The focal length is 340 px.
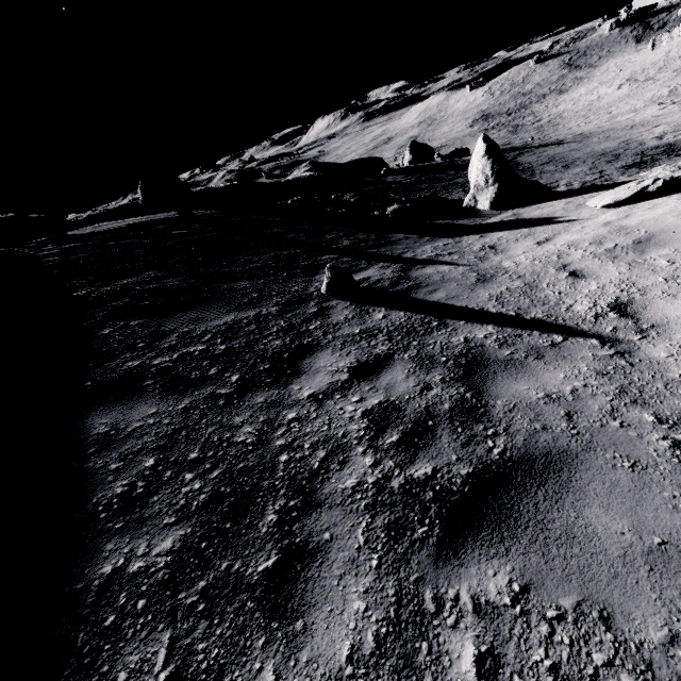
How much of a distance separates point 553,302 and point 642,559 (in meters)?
3.80

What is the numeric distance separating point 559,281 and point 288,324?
4383mm

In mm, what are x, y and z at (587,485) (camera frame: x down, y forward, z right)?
(998, 2340, 1700)

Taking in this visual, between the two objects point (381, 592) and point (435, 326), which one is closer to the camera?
point (381, 592)

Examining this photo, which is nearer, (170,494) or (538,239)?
(170,494)

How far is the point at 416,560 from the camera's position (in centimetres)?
206

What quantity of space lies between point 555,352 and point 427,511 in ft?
8.42

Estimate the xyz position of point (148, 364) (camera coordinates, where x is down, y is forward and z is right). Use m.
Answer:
(0.31, 4.43, -2.50)

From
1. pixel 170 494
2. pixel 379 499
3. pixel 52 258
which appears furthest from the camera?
pixel 52 258

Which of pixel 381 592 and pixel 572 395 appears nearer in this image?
pixel 381 592

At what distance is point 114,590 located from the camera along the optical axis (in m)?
2.06

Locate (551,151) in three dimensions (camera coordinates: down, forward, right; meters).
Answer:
(-15.75, 28.39, 17.61)

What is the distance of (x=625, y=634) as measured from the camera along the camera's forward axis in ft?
5.36

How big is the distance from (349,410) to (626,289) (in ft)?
14.0

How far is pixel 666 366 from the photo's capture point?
3344mm

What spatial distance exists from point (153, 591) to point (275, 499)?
871mm

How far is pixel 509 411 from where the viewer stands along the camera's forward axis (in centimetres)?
309

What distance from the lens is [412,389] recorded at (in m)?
3.55

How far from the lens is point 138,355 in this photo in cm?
464

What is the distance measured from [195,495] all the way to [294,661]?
4.43ft

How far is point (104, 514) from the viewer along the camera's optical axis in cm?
252

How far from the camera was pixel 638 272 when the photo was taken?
4.91 meters

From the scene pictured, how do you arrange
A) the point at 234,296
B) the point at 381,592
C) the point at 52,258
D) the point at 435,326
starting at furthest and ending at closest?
the point at 52,258 → the point at 234,296 → the point at 435,326 → the point at 381,592
